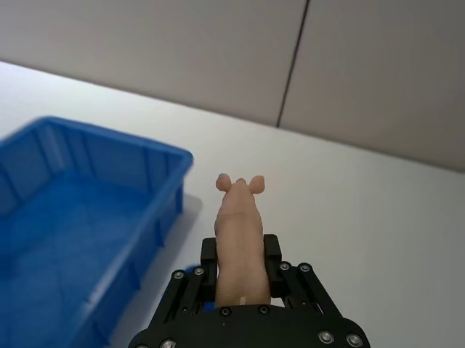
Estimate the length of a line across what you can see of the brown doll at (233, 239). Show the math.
True size ≈ 2.6 cm
Opposite edges: (216, 240), (262, 239)
Size in pixels = √((262 - 216)² + (240 - 239)²) = 46 px
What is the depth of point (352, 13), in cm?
36.5
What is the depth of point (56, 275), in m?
0.25
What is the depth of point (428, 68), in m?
0.38
